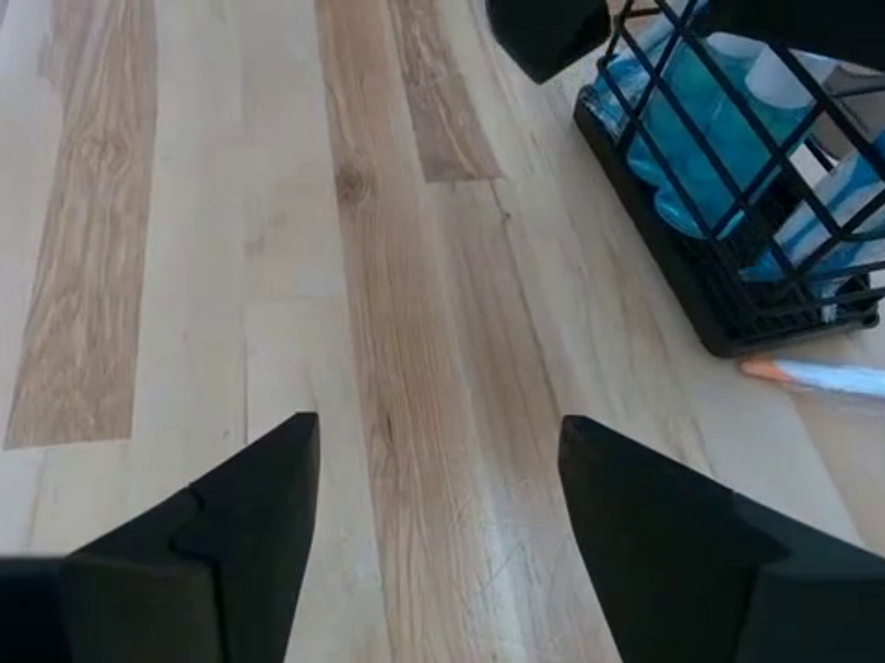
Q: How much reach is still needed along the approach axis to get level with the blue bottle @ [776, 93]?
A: 11.8 centimeters.
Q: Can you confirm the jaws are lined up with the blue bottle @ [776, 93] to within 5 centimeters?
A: Nope.
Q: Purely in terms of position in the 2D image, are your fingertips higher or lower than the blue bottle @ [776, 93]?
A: Lower.
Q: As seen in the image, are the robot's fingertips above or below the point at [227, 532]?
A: Above.
